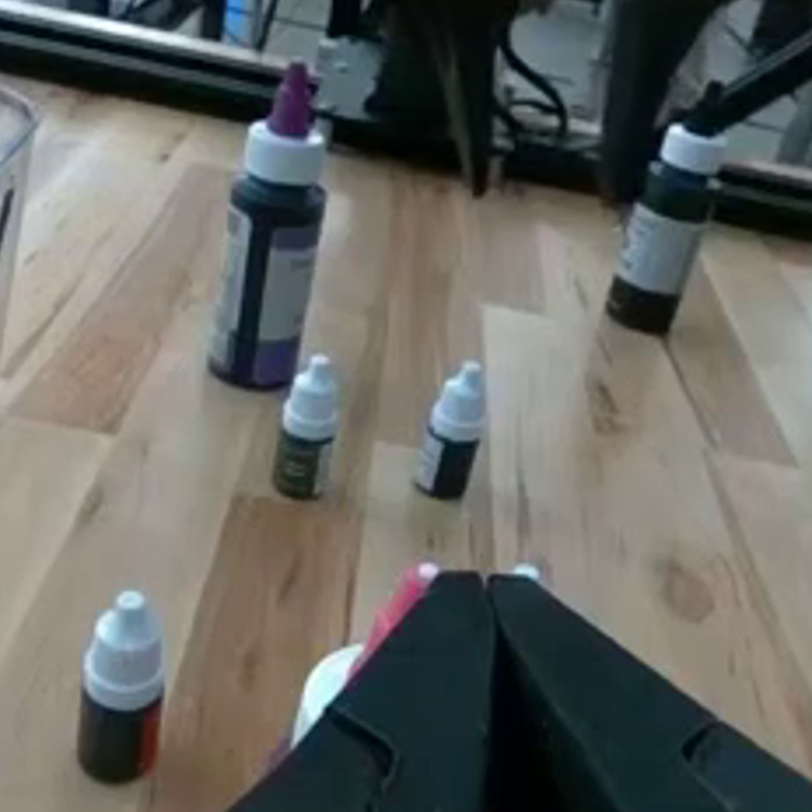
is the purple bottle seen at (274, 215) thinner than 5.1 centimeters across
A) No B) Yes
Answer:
B)
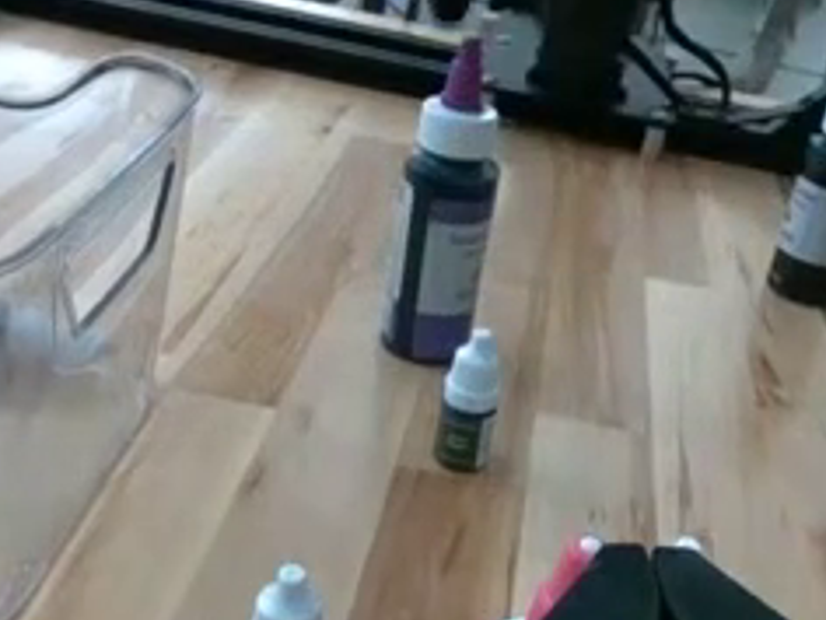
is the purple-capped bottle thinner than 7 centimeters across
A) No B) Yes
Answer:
B)
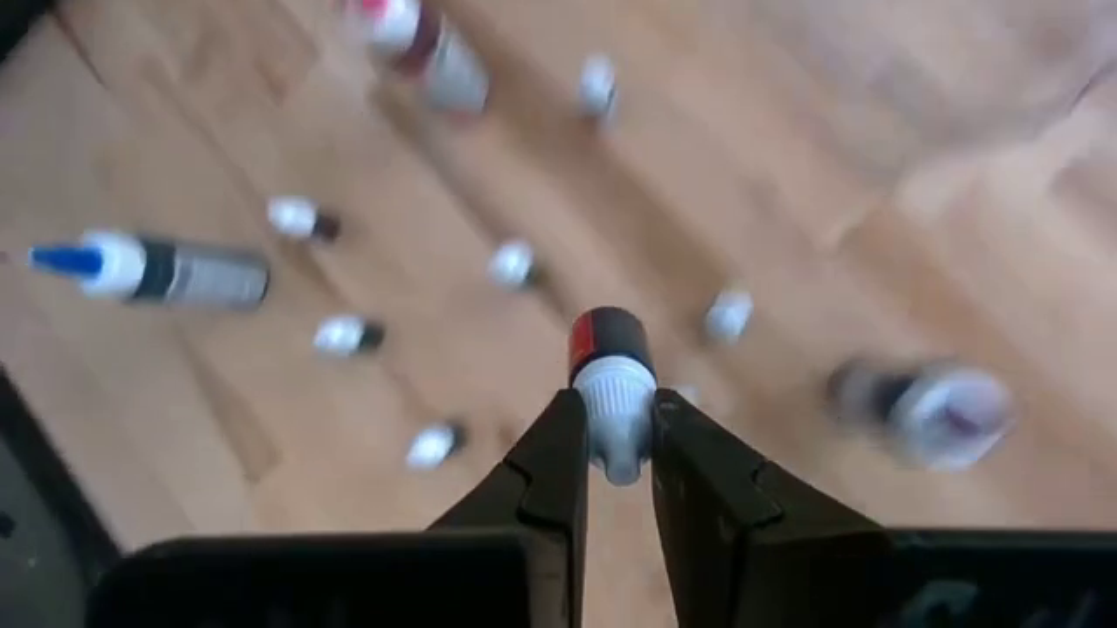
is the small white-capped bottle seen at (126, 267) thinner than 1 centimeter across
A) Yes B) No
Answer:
B)
